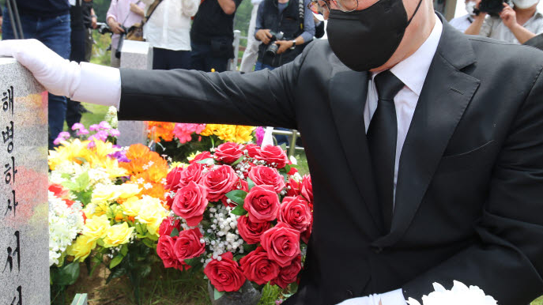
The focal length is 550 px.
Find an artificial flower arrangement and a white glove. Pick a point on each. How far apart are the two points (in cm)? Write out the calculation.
Artificial flower arrangement: at (104, 205), depth ≈ 134.2 cm
White glove: at (51, 69), depth ≈ 81.2 cm
Difference across the image ≈ 28.8 cm
Depth difference = 134.2 − 81.2 = 53.0 cm
Total distance = √(difference across the image² + depth difference²) = √(28.8² + 53.0²) = 60.3 cm
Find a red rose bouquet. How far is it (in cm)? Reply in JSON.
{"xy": [237, 216], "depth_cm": 105.5}
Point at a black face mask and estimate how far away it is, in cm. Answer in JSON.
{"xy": [370, 31], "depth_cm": 82.7}
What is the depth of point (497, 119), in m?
0.785
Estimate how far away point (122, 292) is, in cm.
136.2
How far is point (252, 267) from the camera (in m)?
1.001
